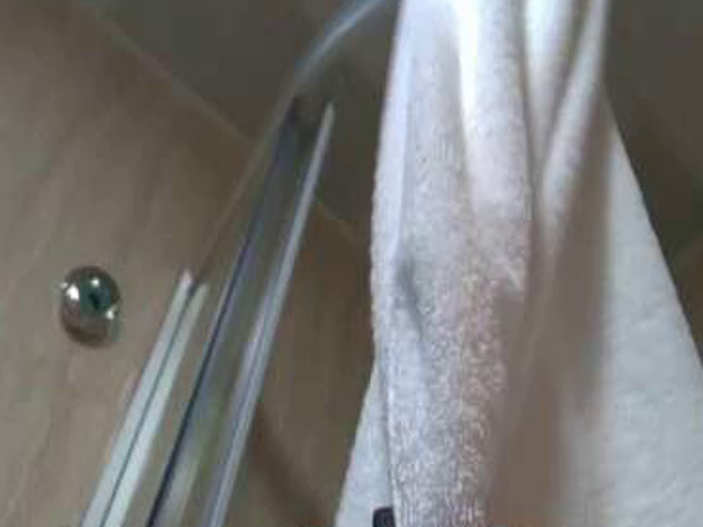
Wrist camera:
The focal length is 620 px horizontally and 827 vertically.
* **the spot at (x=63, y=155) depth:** 1.112 metres.
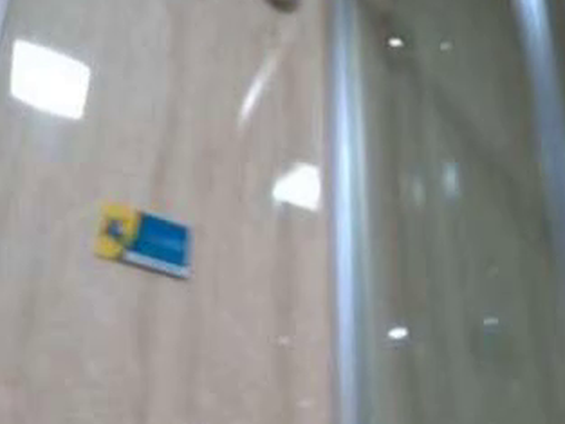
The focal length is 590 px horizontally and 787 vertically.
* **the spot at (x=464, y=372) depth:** 0.646 metres.
